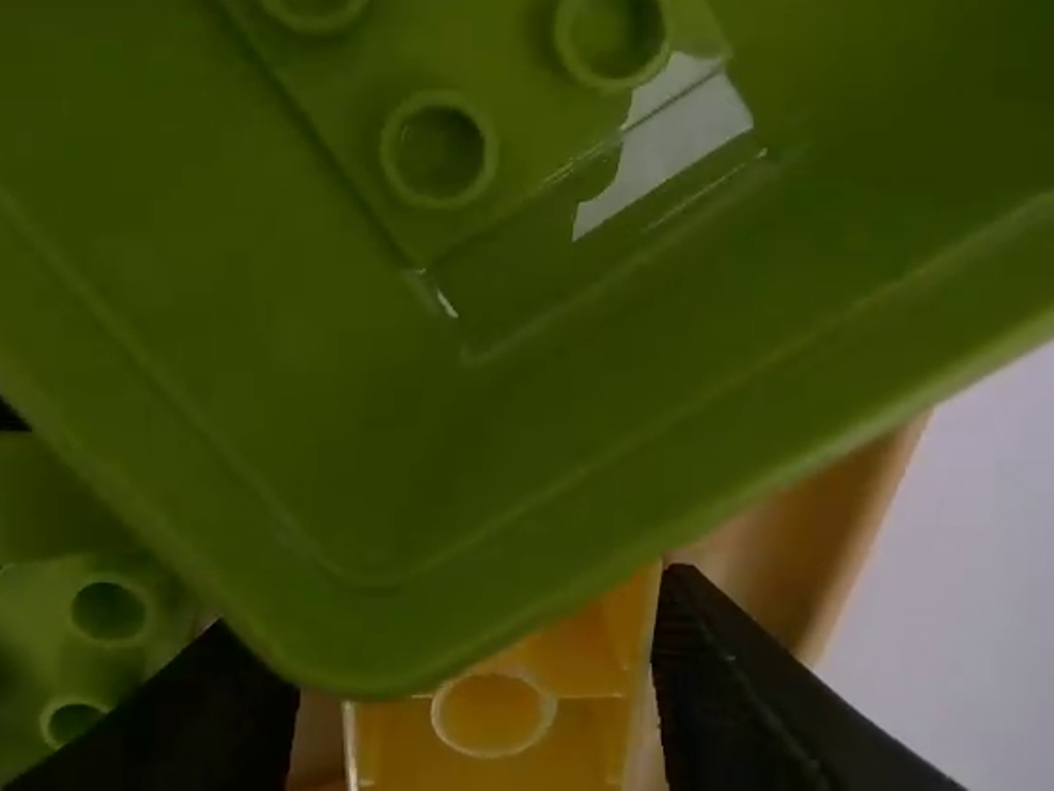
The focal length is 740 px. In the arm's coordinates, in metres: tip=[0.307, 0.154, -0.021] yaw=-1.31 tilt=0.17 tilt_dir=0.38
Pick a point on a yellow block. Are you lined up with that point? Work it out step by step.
Yellow block: pixel (491, 716)
Spot straight below the gripper: (472, 613)
Gap right in the image: about 0.003 m
Gap up in the image: about -0.002 m
Image right, in the arm's axes = (cos(yaw), sin(yaw)) = (cos(-1.31), sin(-1.31)) = (0.258, -0.966)
Image up, in the arm's axes = (-sin(yaw), cos(yaw)) = (0.966, 0.258)
Move = gap right * image right + gap up * image up = 0.003 * (0.258, -0.966) + (-0.002) * (0.966, 0.258) = (-0.001, -0.003) m
New position = tip + move = (0.307, 0.154) + (-0.001, -0.003) = (0.306, 0.151) m
Length of the move = sqrt((-0.001)^2 + (-0.003)^2) = 0.003 m
Lined up (within 0.02 m)? 0.003 < 0.02, so yes
